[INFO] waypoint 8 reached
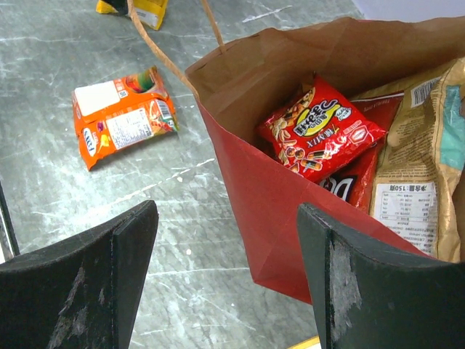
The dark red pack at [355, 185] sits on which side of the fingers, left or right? Right
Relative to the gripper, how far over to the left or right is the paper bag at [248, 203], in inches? 0.5 inches to the right
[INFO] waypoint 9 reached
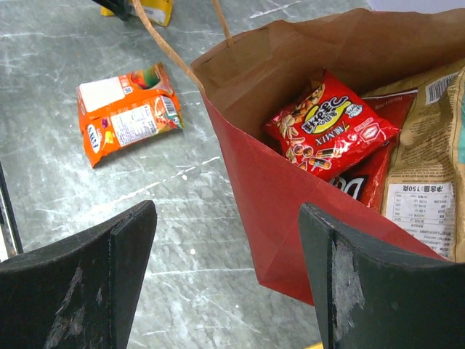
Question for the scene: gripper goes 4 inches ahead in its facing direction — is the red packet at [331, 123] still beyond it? Yes
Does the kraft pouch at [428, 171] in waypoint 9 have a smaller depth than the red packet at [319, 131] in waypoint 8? Yes
